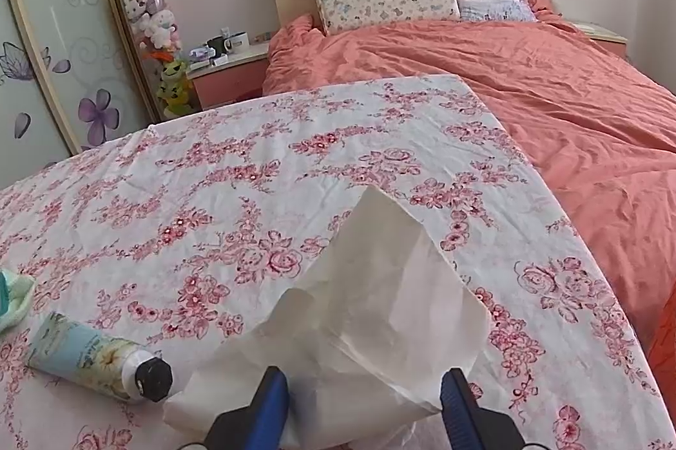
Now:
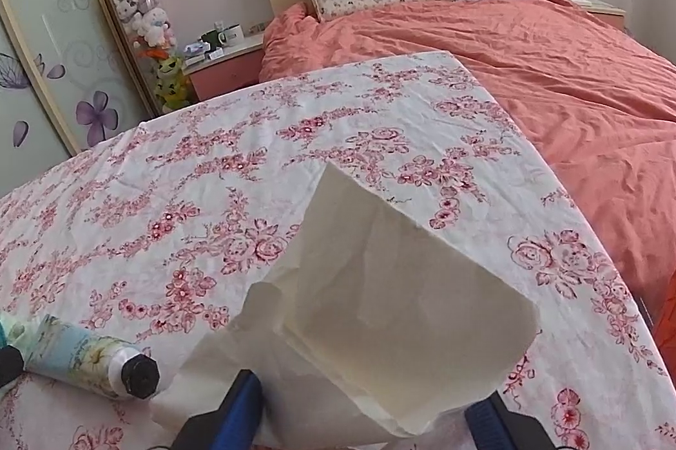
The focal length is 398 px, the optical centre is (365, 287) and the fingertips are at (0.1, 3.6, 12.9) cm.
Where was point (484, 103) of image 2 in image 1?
[493, 129]
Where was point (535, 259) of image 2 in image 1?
[539, 284]
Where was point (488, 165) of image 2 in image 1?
[496, 191]
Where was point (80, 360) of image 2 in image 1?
[91, 359]
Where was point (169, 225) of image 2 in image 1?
[181, 231]
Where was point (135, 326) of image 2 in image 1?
[145, 329]
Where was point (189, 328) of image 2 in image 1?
[202, 334]
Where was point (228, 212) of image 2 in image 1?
[241, 222]
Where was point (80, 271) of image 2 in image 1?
[87, 270]
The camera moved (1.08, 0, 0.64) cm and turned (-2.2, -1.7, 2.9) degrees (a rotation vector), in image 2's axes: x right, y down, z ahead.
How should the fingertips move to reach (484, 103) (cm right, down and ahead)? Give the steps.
Same point in image 1: (493, 129)
Lens distortion: too large to triangulate
Depth ≈ 25.0 cm
Right of the camera ≈ 8.4 cm
Down from the camera ≈ -13.0 cm
Offset = (right, down, depth) − fingertips = (8.4, -13.0, 25.0) − (0.1, 3.6, 12.9) = (8.3, -16.6, 12.1) cm
Would closing now pinch that exact spot? no
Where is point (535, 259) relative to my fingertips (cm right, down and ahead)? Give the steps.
Same point in image 1: (539, 284)
Lens distortion: too large to triangulate
Depth ≈ 15.6 cm
Right of the camera ≈ 7.1 cm
Down from the camera ≈ -1.2 cm
Offset = (right, down, depth) − fingertips = (7.1, -1.2, 15.6) − (0.1, 3.6, 12.9) = (7.0, -4.8, 2.7) cm
Would closing now pinch that exact spot? no
